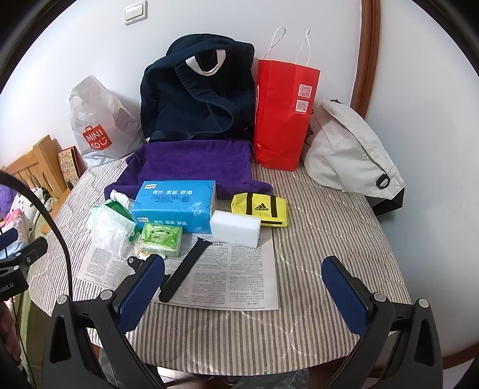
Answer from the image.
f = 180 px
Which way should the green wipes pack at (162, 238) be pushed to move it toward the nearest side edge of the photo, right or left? Left.
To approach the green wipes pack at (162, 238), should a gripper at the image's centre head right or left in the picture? Left.
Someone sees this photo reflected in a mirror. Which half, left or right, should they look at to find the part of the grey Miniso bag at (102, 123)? Right.
